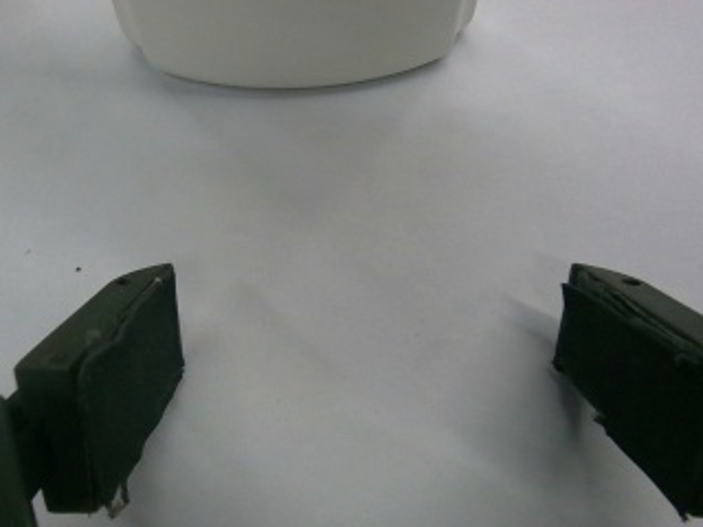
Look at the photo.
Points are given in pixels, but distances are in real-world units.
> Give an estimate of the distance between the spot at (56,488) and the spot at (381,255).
Roughly 7.7 cm
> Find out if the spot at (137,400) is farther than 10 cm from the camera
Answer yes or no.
No
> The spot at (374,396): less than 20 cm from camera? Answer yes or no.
Yes
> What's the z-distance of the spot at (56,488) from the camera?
Roughly 5.9 cm
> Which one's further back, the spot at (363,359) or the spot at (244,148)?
The spot at (244,148)
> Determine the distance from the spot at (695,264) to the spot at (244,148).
Roughly 11.5 cm
